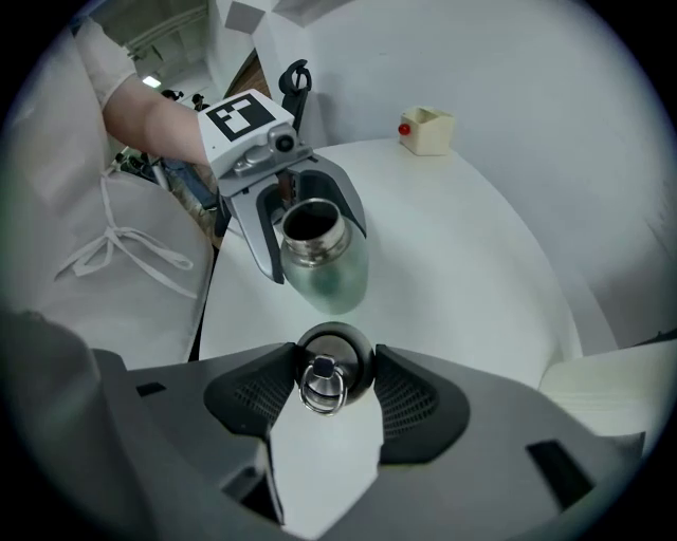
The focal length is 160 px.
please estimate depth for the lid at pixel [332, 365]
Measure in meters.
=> 0.080 m
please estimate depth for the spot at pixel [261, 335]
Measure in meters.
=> 0.188 m
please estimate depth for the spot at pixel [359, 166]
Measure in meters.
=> 0.344 m
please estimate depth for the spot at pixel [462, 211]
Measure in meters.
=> 0.236 m
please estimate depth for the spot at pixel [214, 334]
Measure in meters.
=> 0.195 m
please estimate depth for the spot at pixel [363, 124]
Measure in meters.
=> 0.697 m
